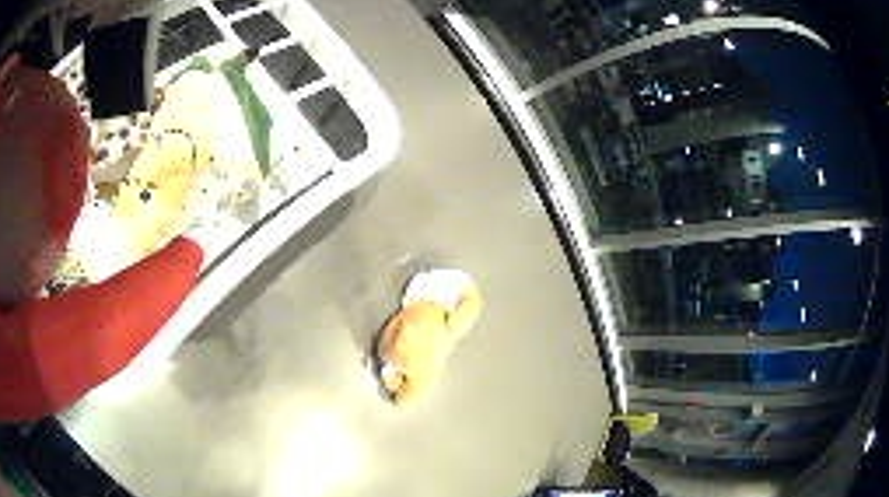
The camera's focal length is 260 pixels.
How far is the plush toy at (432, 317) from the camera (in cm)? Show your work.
Actual size ≈ 19.6 cm
Endpoints: (385, 390), (461, 273)
Size in pixels = sqrt((461 - 385)^2 + (390 - 273)^2) = 140 px
Distance from the camera = focal length * actual size / size in pixels = 260 * 19.6 / 140 = 36.4 cm
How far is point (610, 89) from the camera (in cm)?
114.1
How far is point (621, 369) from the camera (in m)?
2.356
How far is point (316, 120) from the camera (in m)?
0.267
